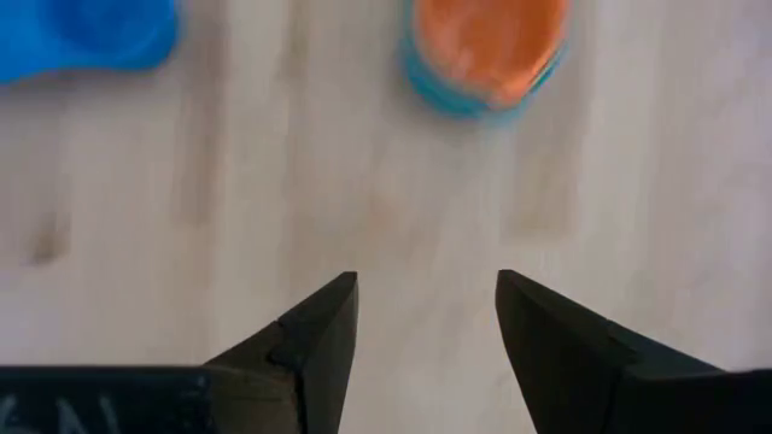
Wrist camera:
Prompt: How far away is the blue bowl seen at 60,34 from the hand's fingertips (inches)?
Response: 9.5 in

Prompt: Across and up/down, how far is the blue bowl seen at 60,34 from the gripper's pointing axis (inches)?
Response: left 7.3 in / up 3.0 in

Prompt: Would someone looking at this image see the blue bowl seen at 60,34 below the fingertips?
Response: no

